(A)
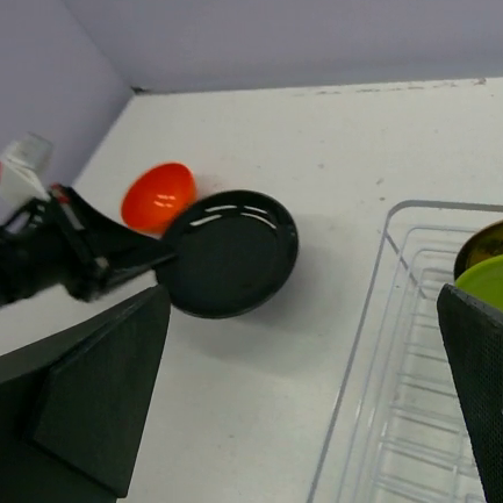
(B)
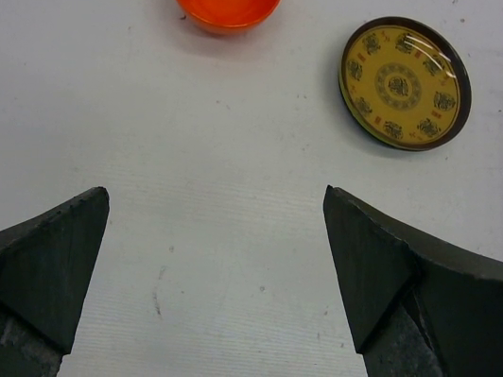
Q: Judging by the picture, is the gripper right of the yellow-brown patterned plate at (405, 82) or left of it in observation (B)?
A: Left.
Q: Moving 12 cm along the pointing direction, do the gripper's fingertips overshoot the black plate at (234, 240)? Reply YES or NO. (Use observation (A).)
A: NO.
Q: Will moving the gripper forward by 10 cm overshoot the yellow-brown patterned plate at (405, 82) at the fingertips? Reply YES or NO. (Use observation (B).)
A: NO.
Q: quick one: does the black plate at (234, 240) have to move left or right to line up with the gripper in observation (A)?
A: Right.
